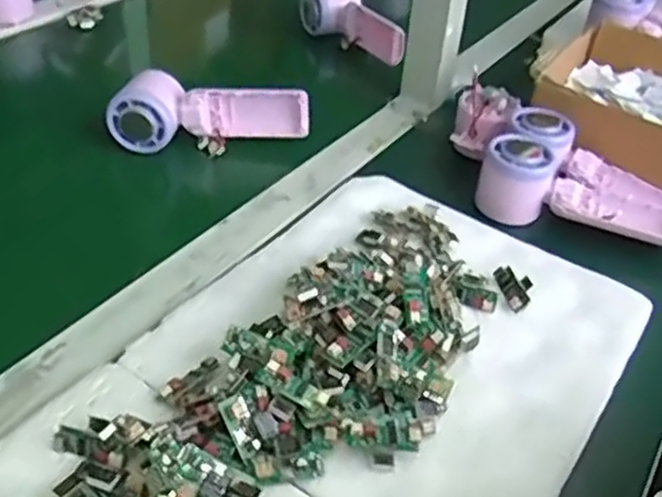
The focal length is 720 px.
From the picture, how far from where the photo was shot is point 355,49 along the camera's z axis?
0.818 metres

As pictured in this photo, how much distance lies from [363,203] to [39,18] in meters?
0.482

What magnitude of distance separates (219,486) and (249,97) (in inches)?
14.12

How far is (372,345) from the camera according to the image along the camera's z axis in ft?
1.329

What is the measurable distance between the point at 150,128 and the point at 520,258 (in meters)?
0.322

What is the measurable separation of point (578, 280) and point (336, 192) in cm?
19.8

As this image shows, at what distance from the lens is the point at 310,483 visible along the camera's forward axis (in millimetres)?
375

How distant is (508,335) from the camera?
1.529ft

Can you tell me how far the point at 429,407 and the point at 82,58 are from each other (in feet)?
2.333

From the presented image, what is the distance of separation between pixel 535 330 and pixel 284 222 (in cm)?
21.0

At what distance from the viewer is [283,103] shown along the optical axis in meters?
0.619

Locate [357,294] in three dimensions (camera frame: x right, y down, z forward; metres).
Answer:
(0.016, 0.028, 0.439)

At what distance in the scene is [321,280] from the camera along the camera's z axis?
449mm

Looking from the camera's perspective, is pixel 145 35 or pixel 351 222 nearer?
pixel 351 222

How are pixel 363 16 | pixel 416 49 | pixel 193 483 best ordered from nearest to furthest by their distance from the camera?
pixel 193 483 → pixel 416 49 → pixel 363 16

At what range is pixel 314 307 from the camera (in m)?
0.421

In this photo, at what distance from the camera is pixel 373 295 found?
0.440m

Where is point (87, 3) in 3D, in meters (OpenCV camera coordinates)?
(-0.280, -0.283, 0.838)

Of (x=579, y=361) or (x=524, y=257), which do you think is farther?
(x=524, y=257)

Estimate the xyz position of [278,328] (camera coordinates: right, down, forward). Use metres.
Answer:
(-0.030, 0.046, 0.414)

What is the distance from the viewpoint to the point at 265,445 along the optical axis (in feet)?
1.230

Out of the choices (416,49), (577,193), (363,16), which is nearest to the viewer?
(577,193)

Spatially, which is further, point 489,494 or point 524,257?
point 524,257
